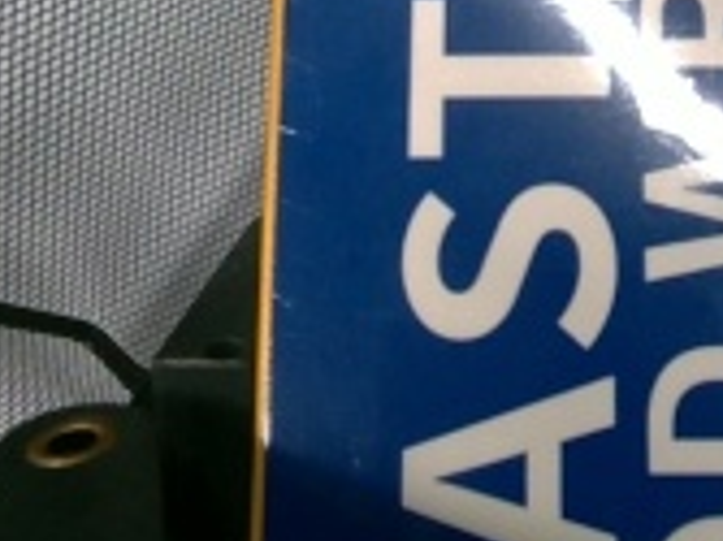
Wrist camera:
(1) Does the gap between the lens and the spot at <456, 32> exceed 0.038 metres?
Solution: Yes
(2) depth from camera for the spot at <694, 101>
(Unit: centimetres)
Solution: 6.0 centimetres
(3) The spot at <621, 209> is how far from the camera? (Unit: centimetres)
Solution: 6.0 centimetres
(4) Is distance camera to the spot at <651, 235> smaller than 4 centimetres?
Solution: No
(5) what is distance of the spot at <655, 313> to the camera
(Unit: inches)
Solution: 2.3 inches
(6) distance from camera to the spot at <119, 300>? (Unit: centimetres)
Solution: 30.9 centimetres
